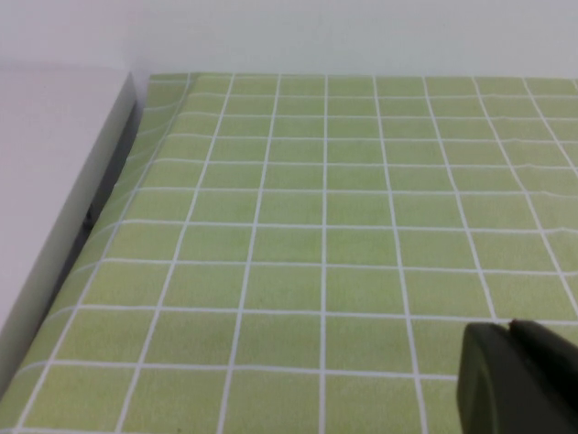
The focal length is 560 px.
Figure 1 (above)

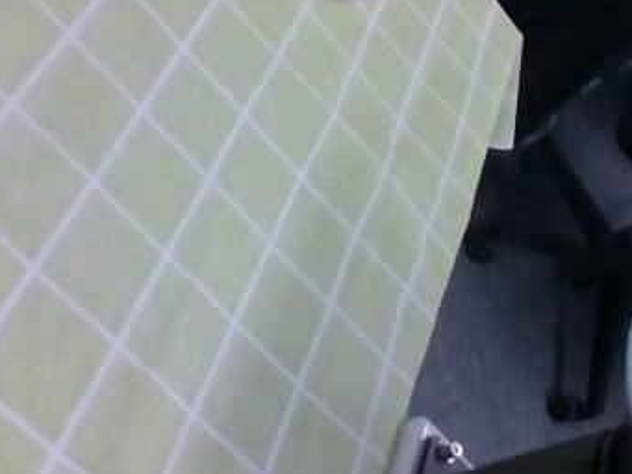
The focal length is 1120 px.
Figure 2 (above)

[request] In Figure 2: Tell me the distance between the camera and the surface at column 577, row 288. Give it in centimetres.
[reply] 227
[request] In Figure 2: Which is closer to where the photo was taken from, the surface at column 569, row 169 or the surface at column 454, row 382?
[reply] surface at column 454, row 382
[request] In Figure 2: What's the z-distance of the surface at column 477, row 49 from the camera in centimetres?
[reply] 65
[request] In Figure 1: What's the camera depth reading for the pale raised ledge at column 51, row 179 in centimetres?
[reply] 48
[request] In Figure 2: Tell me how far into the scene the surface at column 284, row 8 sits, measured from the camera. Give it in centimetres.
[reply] 51
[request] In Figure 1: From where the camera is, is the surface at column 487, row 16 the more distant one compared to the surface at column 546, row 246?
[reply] yes
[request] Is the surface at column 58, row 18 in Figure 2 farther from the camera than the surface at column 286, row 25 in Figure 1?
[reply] no
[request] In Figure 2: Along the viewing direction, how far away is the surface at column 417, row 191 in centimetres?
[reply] 55
